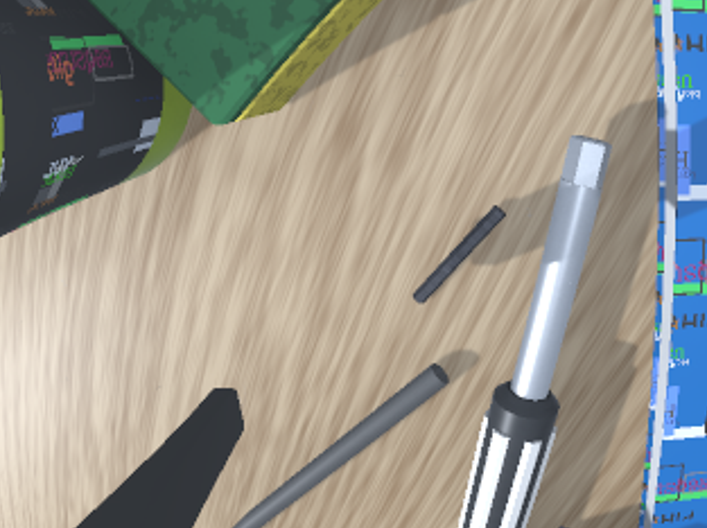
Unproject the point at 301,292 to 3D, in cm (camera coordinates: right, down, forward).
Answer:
(-1.4, 0.7, 15.4)

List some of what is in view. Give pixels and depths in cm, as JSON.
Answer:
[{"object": "screwdriver", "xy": [527, 396], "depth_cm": 13.4}]

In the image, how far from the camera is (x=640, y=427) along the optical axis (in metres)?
0.145

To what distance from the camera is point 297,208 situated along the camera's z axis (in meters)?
0.147

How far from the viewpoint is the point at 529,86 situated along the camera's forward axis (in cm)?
12.5

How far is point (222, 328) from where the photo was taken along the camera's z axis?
0.164 m

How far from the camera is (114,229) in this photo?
162 millimetres

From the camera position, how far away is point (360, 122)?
136 mm

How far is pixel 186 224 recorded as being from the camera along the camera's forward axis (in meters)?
0.156

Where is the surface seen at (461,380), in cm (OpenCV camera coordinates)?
(2.9, 3.1, 15.2)

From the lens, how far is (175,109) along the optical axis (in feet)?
0.449
